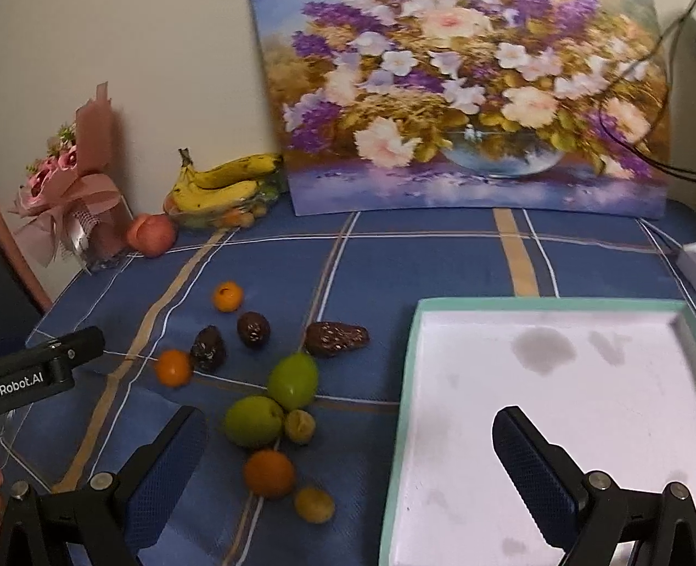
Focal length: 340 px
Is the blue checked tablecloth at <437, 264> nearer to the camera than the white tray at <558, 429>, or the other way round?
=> white tray
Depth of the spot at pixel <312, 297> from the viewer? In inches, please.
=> 13.9
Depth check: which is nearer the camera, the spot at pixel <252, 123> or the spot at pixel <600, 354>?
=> spot at pixel <600, 354>
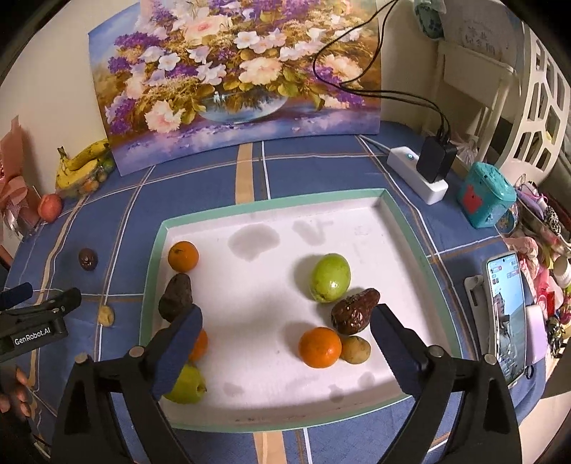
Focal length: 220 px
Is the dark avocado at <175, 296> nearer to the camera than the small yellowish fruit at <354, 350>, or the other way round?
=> small yellowish fruit
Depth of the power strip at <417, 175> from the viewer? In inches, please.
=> 11.0
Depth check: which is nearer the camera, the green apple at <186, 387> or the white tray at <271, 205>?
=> green apple
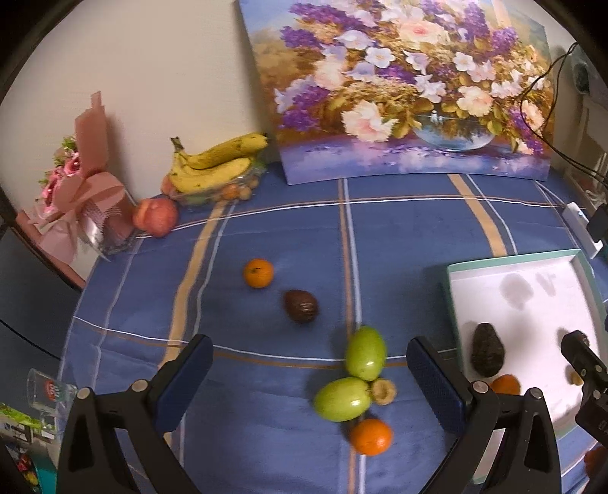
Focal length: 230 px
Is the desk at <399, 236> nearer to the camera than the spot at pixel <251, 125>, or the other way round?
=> desk at <399, 236>
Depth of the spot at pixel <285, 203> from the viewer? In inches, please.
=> 14.2
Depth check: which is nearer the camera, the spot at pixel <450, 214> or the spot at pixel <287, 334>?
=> spot at pixel <287, 334>
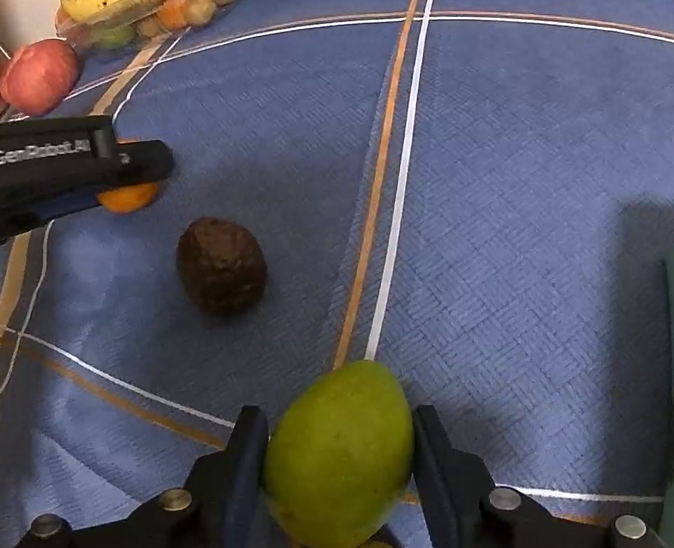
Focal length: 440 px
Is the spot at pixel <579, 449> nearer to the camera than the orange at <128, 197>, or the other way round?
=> spot at pixel <579, 449>
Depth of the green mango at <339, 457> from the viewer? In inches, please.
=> 3.7
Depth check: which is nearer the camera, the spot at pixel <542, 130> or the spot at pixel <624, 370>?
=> spot at pixel <624, 370>
